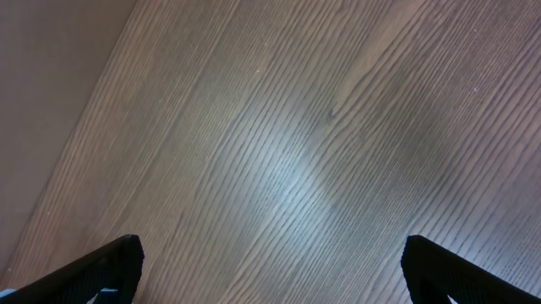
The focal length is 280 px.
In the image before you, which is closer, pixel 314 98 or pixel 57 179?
pixel 314 98

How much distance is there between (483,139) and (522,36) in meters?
0.13

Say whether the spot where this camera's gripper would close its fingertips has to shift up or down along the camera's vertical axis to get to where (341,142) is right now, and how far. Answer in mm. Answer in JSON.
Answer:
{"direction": "up", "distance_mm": 47}

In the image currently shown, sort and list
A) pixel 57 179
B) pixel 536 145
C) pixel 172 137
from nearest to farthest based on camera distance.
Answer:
1. pixel 536 145
2. pixel 172 137
3. pixel 57 179

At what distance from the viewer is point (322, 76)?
38.8 cm

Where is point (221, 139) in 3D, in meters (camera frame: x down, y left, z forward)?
(-0.017, 0.070, 0.420)

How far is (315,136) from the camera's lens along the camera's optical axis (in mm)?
389

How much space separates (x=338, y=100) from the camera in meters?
0.38

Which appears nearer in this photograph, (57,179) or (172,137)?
(172,137)

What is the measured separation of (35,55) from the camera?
1.208 ft

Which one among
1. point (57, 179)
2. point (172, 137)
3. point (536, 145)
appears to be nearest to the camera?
point (536, 145)

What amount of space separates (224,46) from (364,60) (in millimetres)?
208

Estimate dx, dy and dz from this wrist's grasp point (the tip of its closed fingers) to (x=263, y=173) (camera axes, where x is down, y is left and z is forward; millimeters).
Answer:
(-2, 7, 310)

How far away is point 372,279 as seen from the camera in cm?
37.0

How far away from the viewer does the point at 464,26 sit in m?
0.35

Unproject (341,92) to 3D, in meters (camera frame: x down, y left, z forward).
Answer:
(-0.081, -0.103, 0.381)

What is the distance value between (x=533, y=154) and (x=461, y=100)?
104 mm

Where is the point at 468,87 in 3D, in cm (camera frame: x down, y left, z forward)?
(-8.1, -25.6, 34.7)

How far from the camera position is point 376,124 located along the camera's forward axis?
0.37 metres

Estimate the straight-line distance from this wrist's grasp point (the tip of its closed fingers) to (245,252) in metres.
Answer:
0.34

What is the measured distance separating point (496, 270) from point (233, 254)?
0.34 metres

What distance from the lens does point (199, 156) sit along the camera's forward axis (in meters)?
0.43

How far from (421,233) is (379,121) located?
0.16m

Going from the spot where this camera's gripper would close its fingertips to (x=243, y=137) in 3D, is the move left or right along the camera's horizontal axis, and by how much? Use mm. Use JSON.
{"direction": "left", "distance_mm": 36}

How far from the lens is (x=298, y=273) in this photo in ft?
1.29

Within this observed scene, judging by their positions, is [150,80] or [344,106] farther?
[150,80]

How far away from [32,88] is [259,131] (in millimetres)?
329
